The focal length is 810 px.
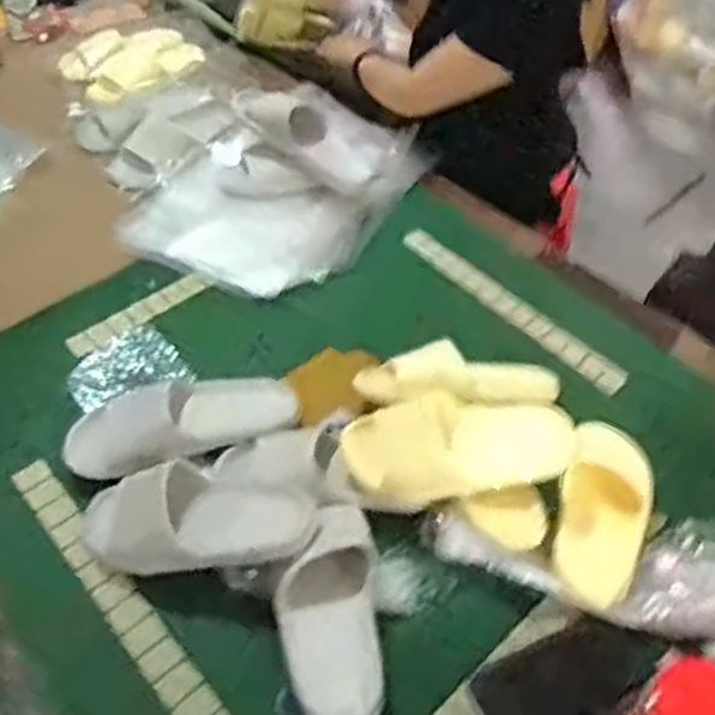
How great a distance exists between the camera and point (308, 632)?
2.737 feet

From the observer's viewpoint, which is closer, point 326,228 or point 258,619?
point 258,619

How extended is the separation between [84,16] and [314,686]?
1.576m

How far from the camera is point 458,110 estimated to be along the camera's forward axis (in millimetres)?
1329

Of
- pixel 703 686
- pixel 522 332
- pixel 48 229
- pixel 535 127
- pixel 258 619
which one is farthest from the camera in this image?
pixel 48 229

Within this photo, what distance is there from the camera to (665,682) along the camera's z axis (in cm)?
74.7

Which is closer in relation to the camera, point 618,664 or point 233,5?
point 618,664

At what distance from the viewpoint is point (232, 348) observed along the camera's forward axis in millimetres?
1127

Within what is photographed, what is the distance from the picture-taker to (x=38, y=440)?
42.49 inches

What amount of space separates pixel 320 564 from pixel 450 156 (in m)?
0.773

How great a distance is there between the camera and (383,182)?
4.244 feet

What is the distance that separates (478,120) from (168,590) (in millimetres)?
898

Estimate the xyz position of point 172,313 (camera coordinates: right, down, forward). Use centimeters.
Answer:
(-25.9, -6.2, 113.1)

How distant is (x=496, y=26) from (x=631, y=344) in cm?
56.0

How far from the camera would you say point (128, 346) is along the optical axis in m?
1.083

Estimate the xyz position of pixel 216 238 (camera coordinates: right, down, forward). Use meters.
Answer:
(-0.222, -0.188, 1.261)

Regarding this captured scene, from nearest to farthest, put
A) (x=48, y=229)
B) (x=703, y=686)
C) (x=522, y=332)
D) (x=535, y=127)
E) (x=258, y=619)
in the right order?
1. (x=703, y=686)
2. (x=258, y=619)
3. (x=522, y=332)
4. (x=535, y=127)
5. (x=48, y=229)

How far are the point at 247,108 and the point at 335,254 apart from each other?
32.3 centimetres

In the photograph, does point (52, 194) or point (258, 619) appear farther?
point (52, 194)

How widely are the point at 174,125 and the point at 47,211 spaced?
32.6 centimetres

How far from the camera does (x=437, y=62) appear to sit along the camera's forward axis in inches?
51.82

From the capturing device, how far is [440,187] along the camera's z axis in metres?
1.288

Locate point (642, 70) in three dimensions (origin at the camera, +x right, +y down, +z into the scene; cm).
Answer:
(89.0, -89.6, 249.3)
